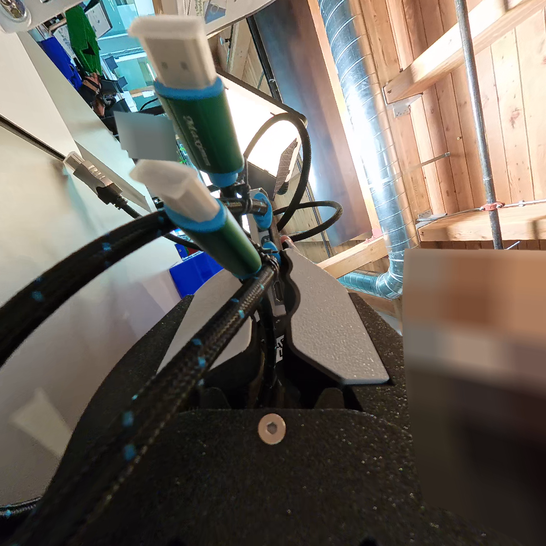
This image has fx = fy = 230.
Are the camera and pixel (378, 93) separated by more than 1 m?

yes

Would you say pixel (395, 117) is behind pixel (10, 260), depth-wise, from the camera's view?

yes

in the picture how much farther away pixel (385, 73) is than pixel (21, 18)
Answer in m. Roughly is fine.

1.9 m

Compare pixel (394, 440) with pixel (57, 24): which one is closer to the camera?

pixel (394, 440)

